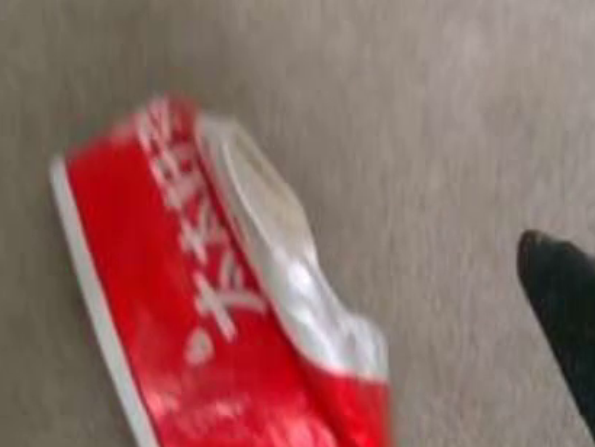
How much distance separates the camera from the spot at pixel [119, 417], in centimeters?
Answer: roughly 26 cm
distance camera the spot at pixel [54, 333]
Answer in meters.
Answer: roughly 0.27 m
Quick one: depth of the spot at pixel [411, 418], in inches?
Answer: roughly 11 in
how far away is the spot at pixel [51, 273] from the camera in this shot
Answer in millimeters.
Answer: roughly 285 mm
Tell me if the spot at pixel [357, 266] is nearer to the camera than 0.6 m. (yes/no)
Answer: yes
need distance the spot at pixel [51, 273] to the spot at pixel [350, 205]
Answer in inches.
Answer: roughly 5 in
